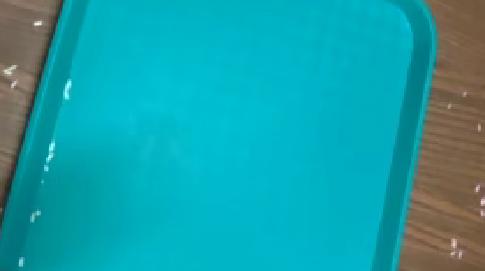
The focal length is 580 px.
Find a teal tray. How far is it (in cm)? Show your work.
Pixel: (205, 213)
Opposite edges: (24, 142), (406, 211)
Size in the image = √((406 − 24)² + (211 − 142)²) = 388 px
Physical size ≈ 30.2 cm
Distance from the camera = focal length × physical size ÷ size in the image = 580 × 30.2 ÷ 388 = 45.1 cm
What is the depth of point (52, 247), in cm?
38.5
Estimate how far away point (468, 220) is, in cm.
53.9
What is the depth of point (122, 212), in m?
0.405
